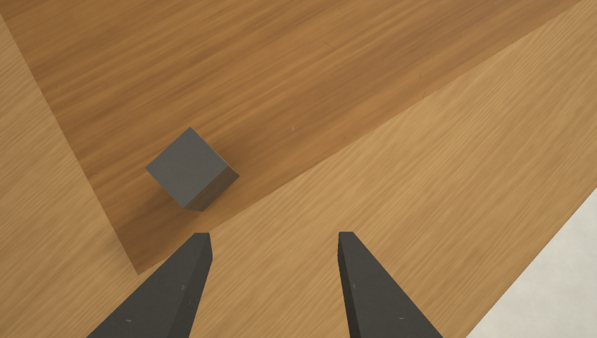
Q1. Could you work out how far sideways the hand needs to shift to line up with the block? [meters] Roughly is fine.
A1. left by 0.05 m

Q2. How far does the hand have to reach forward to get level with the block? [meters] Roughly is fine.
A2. 0.06 m

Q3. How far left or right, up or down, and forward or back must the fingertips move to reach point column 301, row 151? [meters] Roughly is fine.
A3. right by 0.01 m, up by 0.00 m, forward by 0.11 m

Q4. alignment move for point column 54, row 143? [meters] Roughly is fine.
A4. left by 0.17 m, up by 0.01 m

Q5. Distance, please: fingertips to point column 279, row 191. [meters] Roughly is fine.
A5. 0.09 m

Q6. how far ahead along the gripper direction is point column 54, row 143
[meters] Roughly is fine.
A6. 0.11 m

